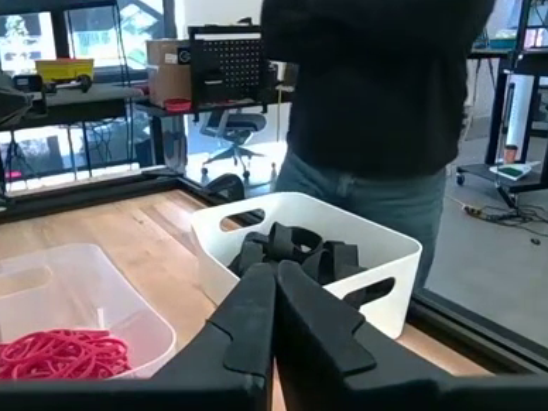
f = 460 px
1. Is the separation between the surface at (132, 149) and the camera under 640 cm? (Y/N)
Y
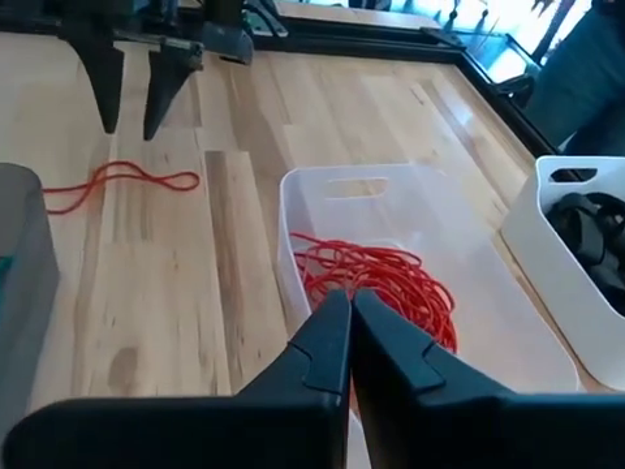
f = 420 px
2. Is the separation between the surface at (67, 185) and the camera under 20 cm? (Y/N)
N
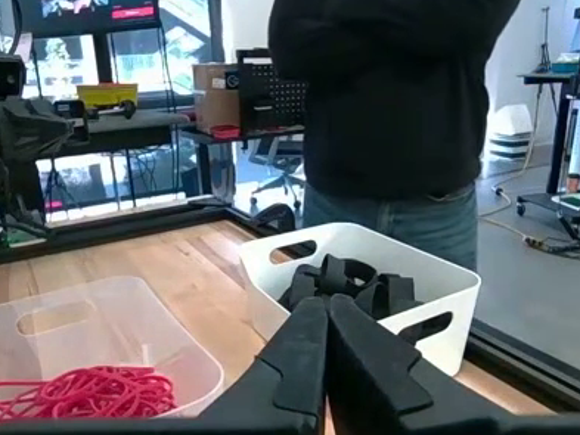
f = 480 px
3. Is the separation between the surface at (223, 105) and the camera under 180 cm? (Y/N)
N
